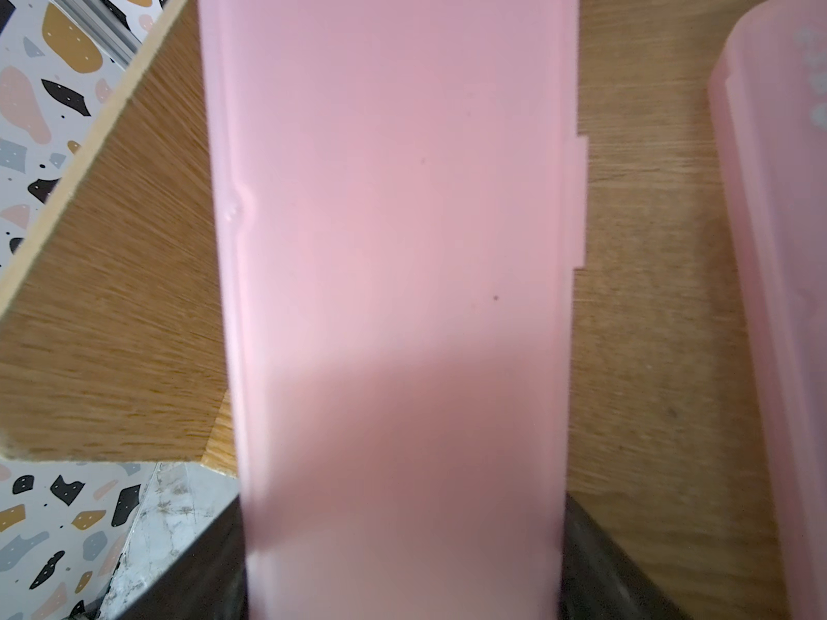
Give me the in-plane correction for aiming the gripper at the outer pink case at pixel column 398, row 151.
left by 0.2 cm, up by 8.4 cm

